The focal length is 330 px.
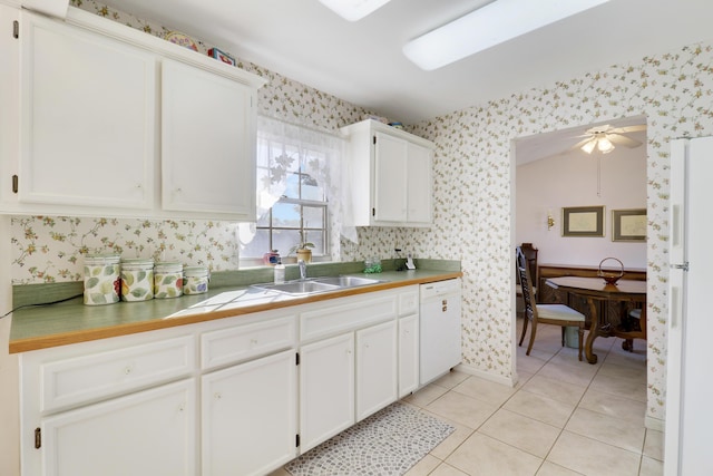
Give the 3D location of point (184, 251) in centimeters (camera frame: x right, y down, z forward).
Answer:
(-104, 8, 200)

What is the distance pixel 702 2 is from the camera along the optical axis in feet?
5.56

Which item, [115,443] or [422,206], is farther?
[422,206]

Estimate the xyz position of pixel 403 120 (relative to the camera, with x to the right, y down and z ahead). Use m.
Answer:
(0.50, -1.24, 3.50)

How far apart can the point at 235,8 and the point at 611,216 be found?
18.5 ft

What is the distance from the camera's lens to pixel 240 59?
88.0 inches

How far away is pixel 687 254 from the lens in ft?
4.75

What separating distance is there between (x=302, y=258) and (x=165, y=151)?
1231 millimetres

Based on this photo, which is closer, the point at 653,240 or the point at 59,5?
the point at 59,5

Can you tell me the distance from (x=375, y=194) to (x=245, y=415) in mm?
1857

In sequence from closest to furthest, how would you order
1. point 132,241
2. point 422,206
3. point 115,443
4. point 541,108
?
point 115,443
point 132,241
point 541,108
point 422,206

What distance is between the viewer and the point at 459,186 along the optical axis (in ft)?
10.5

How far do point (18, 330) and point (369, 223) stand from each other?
2113mm

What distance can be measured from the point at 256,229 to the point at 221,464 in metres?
1.44

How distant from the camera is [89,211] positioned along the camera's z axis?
143cm

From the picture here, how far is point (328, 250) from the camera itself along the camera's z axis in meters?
2.94

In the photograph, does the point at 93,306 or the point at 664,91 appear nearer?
the point at 93,306

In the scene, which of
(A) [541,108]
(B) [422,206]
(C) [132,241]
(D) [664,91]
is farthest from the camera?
(B) [422,206]

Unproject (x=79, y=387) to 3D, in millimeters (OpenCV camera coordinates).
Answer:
(-957, 516, 1146)

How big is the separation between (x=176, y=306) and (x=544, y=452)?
2242 millimetres

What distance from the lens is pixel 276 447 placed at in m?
1.69

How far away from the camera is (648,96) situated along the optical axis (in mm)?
2229

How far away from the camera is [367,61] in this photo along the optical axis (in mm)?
2270
